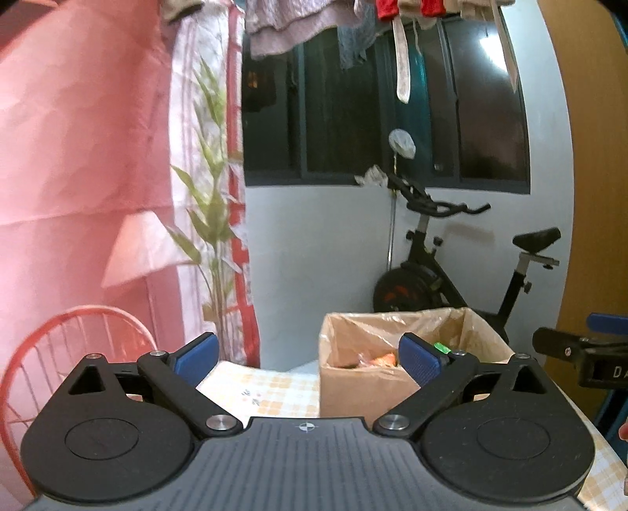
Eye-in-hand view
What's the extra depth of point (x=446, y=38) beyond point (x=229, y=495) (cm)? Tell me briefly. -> Point (x=446, y=38) is 127.7 centimetres farther back.
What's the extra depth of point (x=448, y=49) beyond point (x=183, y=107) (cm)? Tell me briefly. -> Point (x=448, y=49) is 78.6 centimetres farther back.
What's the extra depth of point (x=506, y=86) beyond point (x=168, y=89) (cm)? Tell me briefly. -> Point (x=506, y=86) is 62.8 centimetres farther back.
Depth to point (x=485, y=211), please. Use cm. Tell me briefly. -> Approximately 131.3 centimetres.
